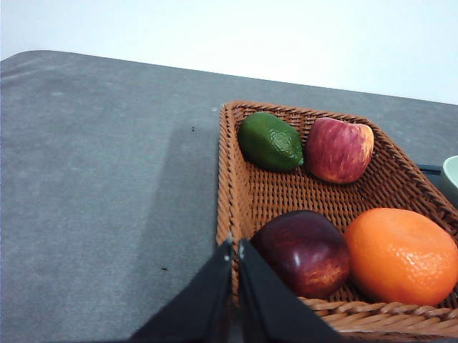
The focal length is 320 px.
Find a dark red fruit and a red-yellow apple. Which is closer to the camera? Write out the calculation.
Dark red fruit: at (307, 251), depth ≈ 20.0 cm
Red-yellow apple: at (340, 150), depth ≈ 33.5 cm
Comparison: 20.0 < 33.5
Closer: dark red fruit
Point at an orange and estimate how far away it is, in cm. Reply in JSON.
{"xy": [401, 254], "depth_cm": 21.2}
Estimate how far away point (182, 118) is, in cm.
49.1
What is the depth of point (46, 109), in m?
0.451
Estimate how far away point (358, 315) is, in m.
0.171
